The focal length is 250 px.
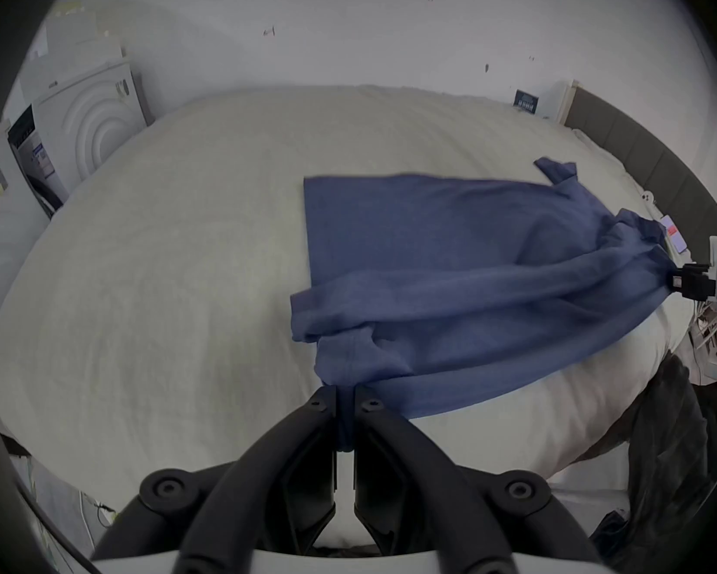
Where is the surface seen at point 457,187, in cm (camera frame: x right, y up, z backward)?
(12.5, 12.3, -27.6)

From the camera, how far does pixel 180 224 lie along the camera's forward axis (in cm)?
22.9

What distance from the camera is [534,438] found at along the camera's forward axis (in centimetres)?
14.2

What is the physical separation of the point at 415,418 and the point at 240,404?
11.8 centimetres

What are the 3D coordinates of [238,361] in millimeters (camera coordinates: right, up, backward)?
(-84, -53, -156)

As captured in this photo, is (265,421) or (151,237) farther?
(151,237)

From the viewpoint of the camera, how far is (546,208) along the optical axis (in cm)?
27.0

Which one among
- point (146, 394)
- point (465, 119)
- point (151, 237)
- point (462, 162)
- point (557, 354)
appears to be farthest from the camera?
point (465, 119)

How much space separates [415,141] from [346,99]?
0.332 meters

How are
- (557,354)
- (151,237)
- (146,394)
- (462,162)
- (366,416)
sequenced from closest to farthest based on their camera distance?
(366,416), (146,394), (557,354), (151,237), (462,162)

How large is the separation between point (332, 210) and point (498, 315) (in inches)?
7.26

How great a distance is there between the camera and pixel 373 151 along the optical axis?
1.096 ft

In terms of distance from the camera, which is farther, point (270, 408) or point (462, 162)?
point (462, 162)

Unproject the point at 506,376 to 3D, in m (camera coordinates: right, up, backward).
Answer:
(0.111, -0.067, -0.157)

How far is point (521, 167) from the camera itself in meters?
0.376

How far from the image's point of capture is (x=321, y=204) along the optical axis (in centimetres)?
24.7

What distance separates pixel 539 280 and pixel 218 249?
307mm

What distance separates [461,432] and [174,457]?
0.202 meters

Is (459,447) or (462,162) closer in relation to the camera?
(459,447)

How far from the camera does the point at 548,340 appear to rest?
0.175 m

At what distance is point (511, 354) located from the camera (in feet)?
0.558

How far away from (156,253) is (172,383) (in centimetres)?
14.8

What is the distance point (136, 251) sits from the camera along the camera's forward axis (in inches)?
7.95
